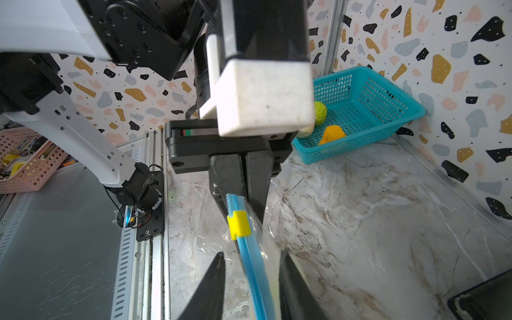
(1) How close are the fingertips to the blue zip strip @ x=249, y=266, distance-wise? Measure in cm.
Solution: 0.9
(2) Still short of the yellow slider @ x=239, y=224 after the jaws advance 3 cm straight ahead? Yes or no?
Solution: No
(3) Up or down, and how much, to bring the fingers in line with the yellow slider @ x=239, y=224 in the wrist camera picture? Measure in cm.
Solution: up by 0.7
